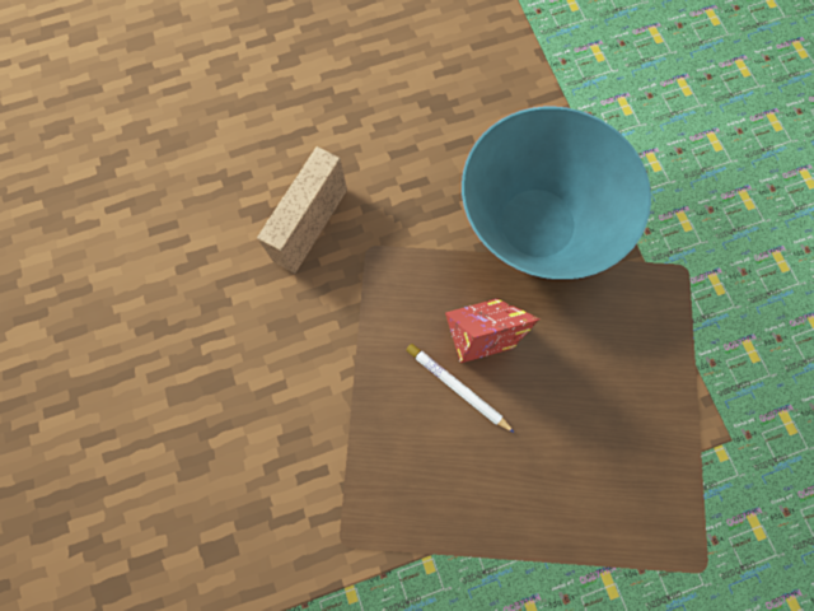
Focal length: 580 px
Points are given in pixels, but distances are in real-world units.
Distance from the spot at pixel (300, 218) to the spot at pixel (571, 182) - 10.3 inches
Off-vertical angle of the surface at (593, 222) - 33 deg
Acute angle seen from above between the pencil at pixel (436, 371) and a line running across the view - 40 deg
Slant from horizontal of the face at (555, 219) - 0 deg
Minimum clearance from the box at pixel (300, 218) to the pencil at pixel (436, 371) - 5.2 inches
